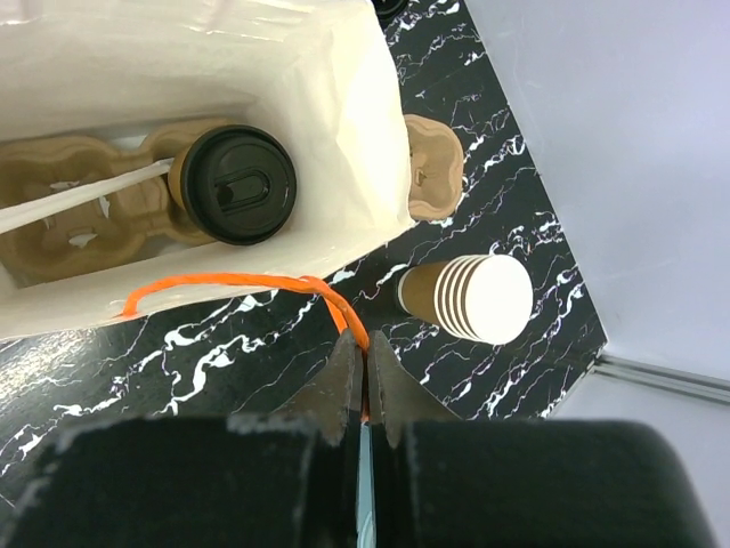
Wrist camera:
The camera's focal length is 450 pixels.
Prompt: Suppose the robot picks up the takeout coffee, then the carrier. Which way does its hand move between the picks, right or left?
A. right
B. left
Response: B. left

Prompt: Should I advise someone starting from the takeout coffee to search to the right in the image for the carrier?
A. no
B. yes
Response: A. no

